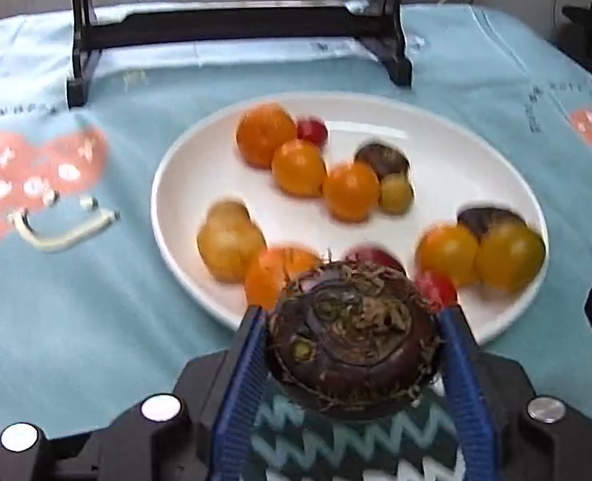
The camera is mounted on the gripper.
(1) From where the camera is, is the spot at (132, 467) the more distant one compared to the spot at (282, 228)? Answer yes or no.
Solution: No.
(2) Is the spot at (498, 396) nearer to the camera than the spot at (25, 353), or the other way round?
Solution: That's the spot at (498, 396).
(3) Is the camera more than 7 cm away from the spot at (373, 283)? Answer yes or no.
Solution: Yes.
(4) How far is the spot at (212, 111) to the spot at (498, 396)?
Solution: approx 37.9 cm
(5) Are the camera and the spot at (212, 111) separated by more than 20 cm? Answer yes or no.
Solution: Yes.
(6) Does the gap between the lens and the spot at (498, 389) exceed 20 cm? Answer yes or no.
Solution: No.
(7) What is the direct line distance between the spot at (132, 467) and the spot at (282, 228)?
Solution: 25.7 cm
